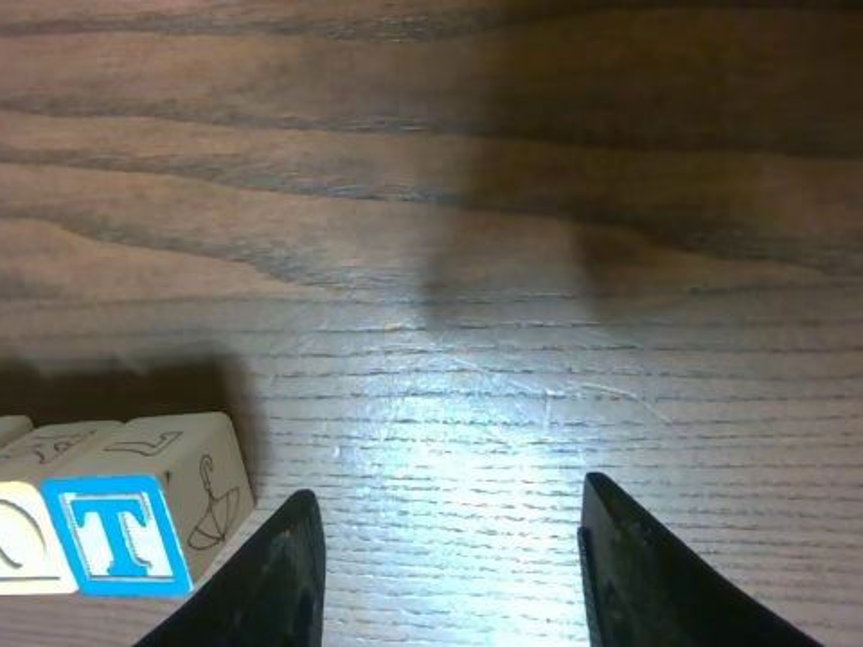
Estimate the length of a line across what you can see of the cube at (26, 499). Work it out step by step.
True size ~ 3.8 cm
Opposite edges: (26, 435), (26, 593)
Size in the image = 593 - 435 = 158 px
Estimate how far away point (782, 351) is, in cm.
11.8
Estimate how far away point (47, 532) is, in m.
0.128
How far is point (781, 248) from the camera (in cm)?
11.3
